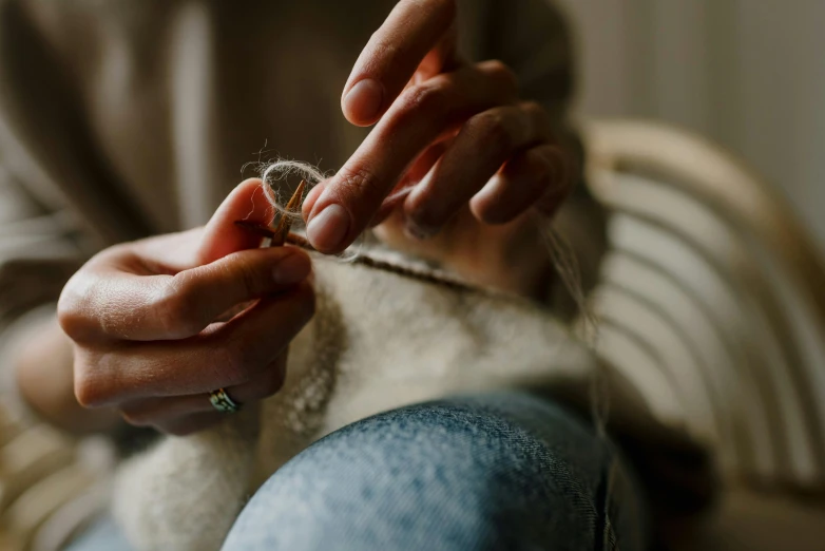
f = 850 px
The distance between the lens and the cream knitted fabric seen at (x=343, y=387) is 288 mm.
